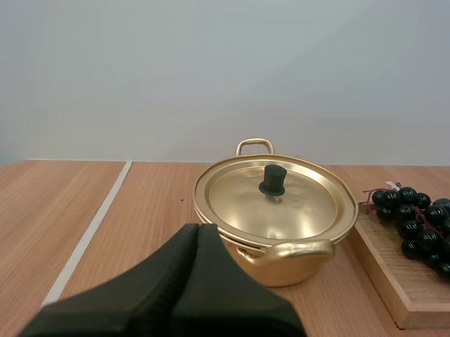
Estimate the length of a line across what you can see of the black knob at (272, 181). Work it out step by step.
Physical span ~ 3.1 cm
Endpoints: (271, 194), (274, 164)
Apparent span = sqrt((274 - 271)**2 + (194 - 164)**2) = 30 px
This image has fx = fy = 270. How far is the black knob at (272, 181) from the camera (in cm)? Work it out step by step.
Depth = focal length * physical span / apparent span = 270 * 3.1 / 30 = 27.9 cm
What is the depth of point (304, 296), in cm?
26.4
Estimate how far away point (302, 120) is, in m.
0.466
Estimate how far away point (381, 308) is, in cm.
25.4
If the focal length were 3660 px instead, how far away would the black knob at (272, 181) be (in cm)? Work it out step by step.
Depth = focal length * physical span / apparent span = 3660 * 3.1 / 30 = 378.2 cm
